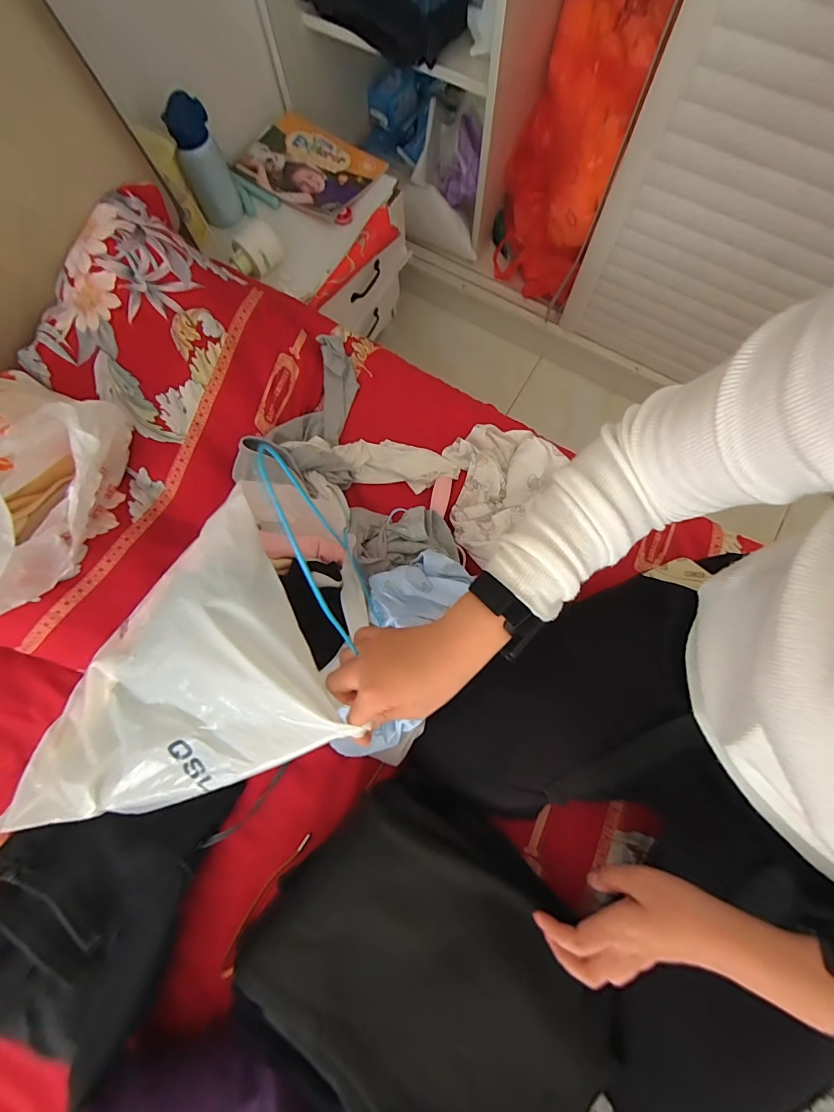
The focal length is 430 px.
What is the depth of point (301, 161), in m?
0.910
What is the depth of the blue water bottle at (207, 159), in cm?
80.5
